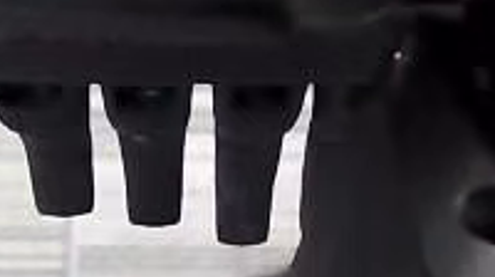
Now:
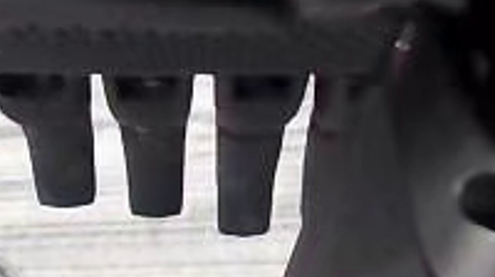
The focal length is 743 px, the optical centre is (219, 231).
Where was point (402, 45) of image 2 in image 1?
on the gripper
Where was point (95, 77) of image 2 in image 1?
on the gripper
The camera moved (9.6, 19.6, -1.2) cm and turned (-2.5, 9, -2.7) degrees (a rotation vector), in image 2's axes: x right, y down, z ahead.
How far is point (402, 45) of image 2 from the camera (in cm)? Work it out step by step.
Match in image 1: it moves with the camera, so can't triangulate
Depth by eye ~ 8.4 cm
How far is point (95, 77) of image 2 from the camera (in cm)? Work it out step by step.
Match in image 1: it moves with the camera, so can't triangulate
Depth by eye ~ 7.7 cm
